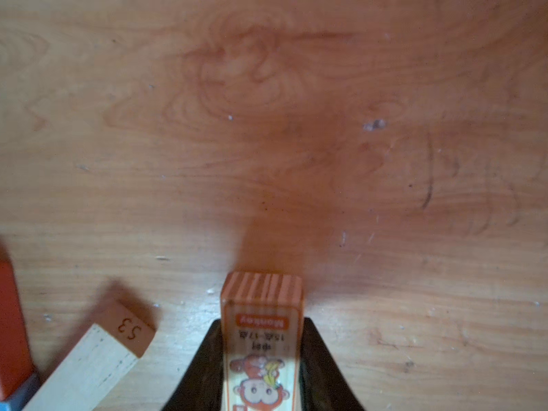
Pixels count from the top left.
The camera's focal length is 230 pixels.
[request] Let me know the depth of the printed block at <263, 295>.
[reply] ~83 millimeters
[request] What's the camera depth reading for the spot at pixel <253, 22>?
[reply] ~81 millimeters
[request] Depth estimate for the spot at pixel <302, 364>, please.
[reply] ~82 millimeters
